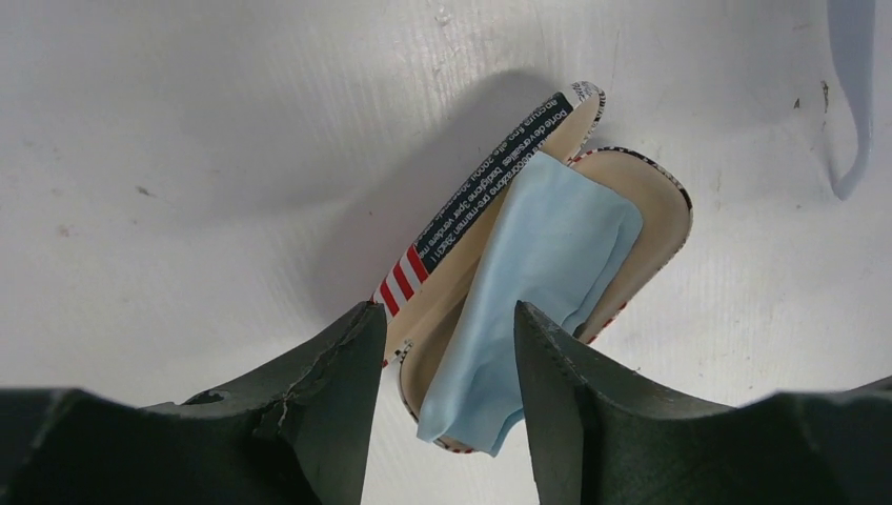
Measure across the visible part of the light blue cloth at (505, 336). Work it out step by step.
Actual span ≈ 13.3 cm
Endpoints: (451, 437), (590, 181)
Span in the image = √((590 - 451)² + (437 - 181)²) = 291 px
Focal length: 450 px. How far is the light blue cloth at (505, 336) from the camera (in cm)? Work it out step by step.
Depth = focal length · actual span / span in the image = 450 · 13.3 / 291 = 20.6 cm
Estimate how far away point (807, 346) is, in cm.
31.5
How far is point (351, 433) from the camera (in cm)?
10.5
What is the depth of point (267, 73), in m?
0.165
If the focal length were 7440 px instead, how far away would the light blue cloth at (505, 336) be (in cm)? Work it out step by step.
Depth = focal length · actual span / span in the image = 7440 · 13.3 / 291 = 340.0 cm
